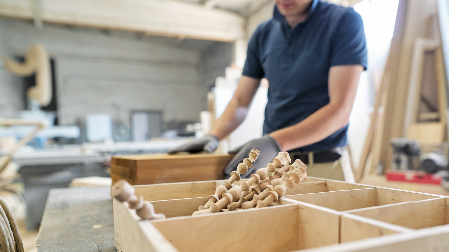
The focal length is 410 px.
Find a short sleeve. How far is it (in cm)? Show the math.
Pixel: (349, 41)
Edges: (347, 64), (351, 8)
Apparent size = √((351 - 347)² + (64 - 8)²) = 56 px
True size ≈ 19.6 cm
Depth = focal length × true size / apparent size = 410 × 19.6 / 56 = 143.5 cm
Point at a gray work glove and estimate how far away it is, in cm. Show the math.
Pixel: (261, 159)
Edges: (223, 171), (276, 143)
Apparent size = √((276 - 223)² + (171 - 143)²) = 60 px
True size ≈ 19.0 cm
Depth = focal length × true size / apparent size = 410 × 19.0 / 60 = 129.8 cm
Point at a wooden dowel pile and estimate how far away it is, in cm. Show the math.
Pixel: (256, 185)
Edges: (192, 214), (304, 163)
Apparent size = √((304 - 192)² + (214 - 163)²) = 123 px
True size ≈ 25.9 cm
Depth = focal length × true size / apparent size = 410 × 25.9 / 123 = 86.3 cm
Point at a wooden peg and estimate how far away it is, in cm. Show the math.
Pixel: (133, 200)
Edges: (114, 185), (164, 218)
Apparent size = √((164 - 114)² + (218 - 185)²) = 60 px
True size ≈ 9.4 cm
Depth = focal length × true size / apparent size = 410 × 9.4 / 60 = 64.2 cm
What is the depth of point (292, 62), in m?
1.574
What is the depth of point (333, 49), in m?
1.460
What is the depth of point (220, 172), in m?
1.339
